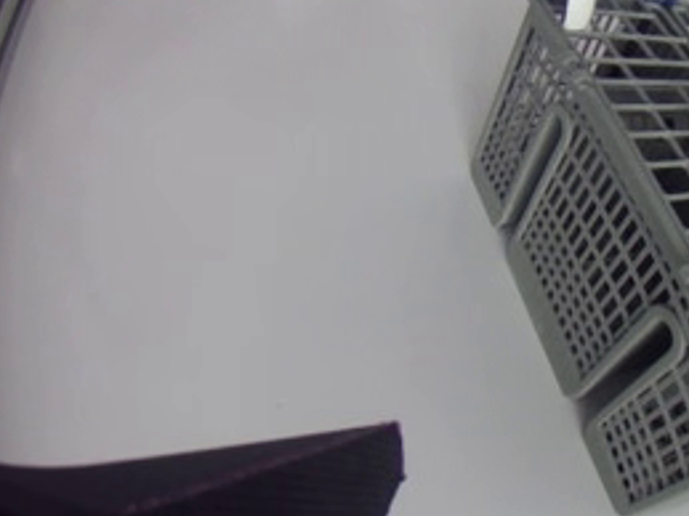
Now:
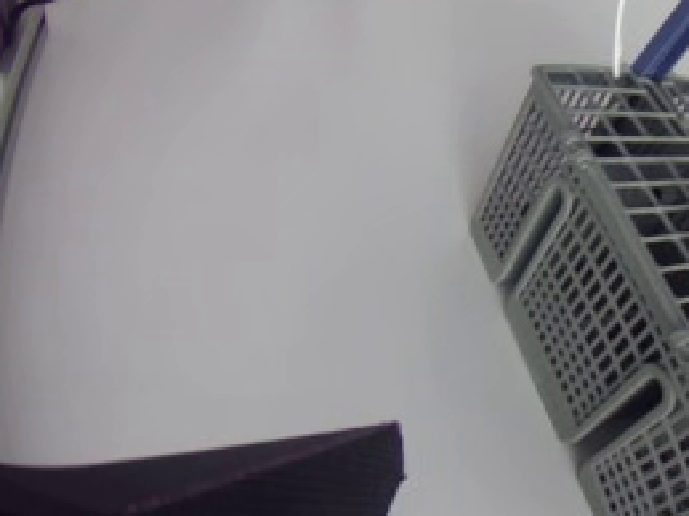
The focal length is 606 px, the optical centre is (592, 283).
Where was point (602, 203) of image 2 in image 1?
[604, 127]
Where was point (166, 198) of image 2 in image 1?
[149, 149]
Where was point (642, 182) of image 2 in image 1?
[648, 105]
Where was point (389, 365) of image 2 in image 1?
[379, 315]
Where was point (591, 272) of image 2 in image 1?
[594, 206]
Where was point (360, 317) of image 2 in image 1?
[348, 265]
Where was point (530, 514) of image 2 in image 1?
[531, 477]
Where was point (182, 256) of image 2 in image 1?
[163, 208]
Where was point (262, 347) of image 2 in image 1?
[243, 298]
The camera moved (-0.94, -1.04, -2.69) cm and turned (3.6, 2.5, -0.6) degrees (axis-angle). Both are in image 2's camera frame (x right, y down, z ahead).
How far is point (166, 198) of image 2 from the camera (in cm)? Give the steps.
Same point in image 1: (149, 149)
Lens distortion: too large to triangulate
Estimated depth ≈ 27.6 cm
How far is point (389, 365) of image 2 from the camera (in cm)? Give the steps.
Same point in image 1: (379, 315)
Lens distortion: too large to triangulate
Estimated depth ≈ 28.8 cm
